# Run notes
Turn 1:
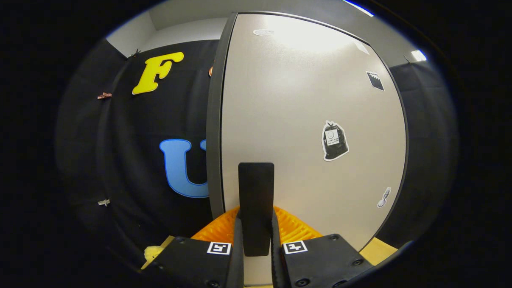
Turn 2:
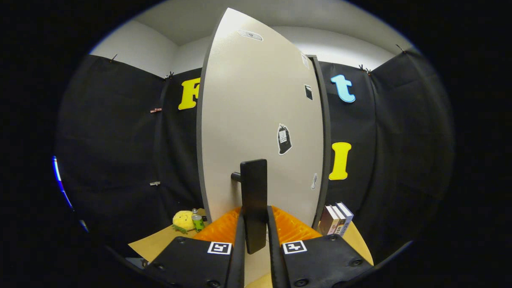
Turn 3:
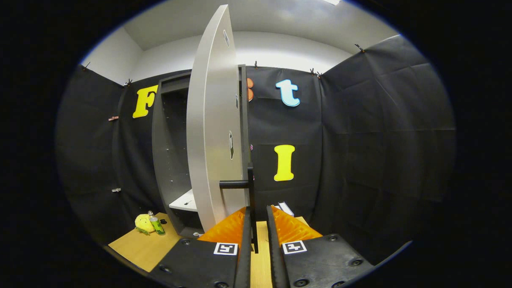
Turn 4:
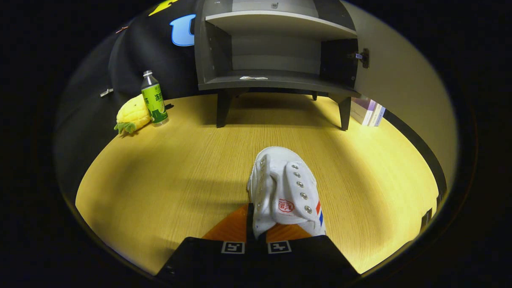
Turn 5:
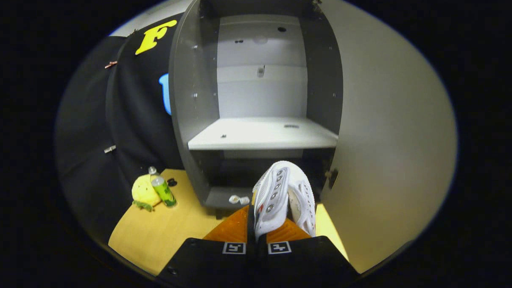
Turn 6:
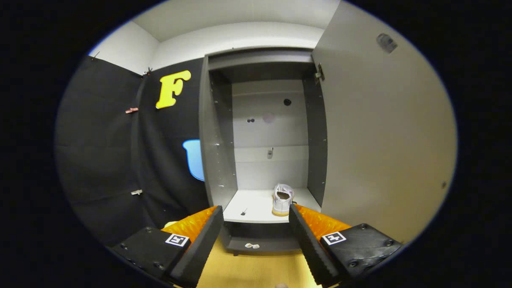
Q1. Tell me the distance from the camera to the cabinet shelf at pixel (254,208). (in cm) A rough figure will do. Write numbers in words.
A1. forty-six centimetres

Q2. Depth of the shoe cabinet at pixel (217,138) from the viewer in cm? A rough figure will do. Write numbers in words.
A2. forty-five centimetres

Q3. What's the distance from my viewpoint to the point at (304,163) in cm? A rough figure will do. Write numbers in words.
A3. sixty-two centimetres

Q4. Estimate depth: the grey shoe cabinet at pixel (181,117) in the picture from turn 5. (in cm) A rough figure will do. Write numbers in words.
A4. twenty-four centimetres

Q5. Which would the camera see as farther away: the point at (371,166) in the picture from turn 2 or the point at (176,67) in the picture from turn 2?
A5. the point at (176,67) in the picture from turn 2

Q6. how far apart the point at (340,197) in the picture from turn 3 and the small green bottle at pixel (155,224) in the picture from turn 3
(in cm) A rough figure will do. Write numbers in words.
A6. one hundred fifteen centimetres

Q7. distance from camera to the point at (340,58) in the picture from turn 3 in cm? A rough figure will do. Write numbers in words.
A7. one hundred four centimetres

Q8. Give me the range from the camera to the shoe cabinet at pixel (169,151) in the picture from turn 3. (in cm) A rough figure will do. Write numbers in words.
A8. fifty-three centimetres

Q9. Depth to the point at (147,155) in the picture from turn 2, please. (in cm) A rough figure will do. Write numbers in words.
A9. eighty centimetres

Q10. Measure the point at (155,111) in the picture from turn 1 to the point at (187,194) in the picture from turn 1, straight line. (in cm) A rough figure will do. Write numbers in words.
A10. forty-five centimetres

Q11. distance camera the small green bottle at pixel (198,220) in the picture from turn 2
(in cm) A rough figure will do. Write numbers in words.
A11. fifty-five centimetres

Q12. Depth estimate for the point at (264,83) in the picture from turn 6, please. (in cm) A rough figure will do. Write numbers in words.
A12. sixty-one centimetres

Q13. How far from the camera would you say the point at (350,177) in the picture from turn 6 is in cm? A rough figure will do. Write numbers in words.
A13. twenty-four centimetres

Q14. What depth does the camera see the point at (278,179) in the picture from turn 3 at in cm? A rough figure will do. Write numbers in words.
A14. ninety-five centimetres

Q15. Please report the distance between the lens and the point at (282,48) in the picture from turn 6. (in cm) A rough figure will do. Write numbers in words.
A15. thirty-three centimetres

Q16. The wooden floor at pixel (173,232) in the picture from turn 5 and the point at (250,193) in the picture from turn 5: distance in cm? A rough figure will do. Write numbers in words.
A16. thirty-one centimetres

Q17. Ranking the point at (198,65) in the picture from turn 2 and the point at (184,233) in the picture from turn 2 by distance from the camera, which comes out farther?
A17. the point at (198,65) in the picture from turn 2

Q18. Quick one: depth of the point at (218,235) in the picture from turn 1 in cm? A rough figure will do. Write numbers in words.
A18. eight centimetres

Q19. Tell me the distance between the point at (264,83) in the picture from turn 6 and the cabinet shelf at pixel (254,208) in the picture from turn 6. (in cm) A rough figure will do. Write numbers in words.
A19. sixty-two centimetres

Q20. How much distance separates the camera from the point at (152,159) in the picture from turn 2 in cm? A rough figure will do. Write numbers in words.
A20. eighty-four centimetres

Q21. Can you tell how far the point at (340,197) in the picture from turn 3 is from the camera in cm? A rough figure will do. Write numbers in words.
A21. seventy-five centimetres

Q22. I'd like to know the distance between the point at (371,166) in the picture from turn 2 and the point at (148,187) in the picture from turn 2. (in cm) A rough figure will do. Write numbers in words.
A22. one hundred sixty-four centimetres

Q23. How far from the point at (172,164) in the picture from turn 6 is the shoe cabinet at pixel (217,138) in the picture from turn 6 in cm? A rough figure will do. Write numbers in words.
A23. fifty-two centimetres

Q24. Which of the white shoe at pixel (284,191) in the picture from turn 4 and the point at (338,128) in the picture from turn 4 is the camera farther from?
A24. the point at (338,128) in the picture from turn 4

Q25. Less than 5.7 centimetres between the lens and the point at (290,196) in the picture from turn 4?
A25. no

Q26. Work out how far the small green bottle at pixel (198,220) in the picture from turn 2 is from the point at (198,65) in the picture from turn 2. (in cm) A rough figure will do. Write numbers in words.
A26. one hundred twenty-eight centimetres

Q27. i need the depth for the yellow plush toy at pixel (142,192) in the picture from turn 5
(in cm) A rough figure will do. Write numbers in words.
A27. thirty-six centimetres

